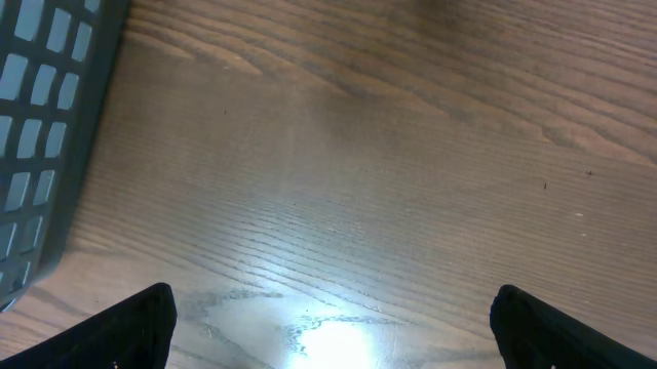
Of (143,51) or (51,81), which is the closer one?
(51,81)

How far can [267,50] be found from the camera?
0.283 metres

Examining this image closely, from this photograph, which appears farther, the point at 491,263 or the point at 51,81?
the point at 491,263

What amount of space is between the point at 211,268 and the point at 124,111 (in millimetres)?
158

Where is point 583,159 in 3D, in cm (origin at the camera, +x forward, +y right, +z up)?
(28.3, 21.6, 2.3)

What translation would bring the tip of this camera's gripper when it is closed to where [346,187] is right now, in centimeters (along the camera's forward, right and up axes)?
(19.5, 1.4, 3.2)

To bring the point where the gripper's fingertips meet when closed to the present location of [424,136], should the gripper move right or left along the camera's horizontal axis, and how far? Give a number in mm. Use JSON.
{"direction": "right", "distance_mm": 81}

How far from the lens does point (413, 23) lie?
0.913 feet

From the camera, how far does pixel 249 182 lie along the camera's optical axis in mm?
292

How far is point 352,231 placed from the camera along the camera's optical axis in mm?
293

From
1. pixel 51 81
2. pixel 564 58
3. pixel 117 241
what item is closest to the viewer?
pixel 51 81

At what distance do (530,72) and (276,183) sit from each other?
236mm

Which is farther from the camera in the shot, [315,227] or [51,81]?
[315,227]

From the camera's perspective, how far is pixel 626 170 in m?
0.282

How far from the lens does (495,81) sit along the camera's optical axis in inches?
11.03

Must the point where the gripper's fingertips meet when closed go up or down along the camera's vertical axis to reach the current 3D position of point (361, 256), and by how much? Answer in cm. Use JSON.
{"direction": "down", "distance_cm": 2.9}

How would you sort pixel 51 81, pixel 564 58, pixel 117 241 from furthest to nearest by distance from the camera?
1. pixel 117 241
2. pixel 564 58
3. pixel 51 81

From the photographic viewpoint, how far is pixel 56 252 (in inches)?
11.46

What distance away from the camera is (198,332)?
30.4cm

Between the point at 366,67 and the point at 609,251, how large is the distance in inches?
10.43

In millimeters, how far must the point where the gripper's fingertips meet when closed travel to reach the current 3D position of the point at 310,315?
221

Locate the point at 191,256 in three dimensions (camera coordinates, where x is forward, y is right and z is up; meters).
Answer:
(0.299, -0.125, -0.064)

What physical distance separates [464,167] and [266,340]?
0.235 metres

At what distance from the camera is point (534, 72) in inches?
10.97

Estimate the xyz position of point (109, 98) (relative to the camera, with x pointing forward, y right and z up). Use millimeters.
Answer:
(290, -195, 76)

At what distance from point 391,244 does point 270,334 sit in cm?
13.7

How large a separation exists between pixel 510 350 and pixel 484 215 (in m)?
0.222
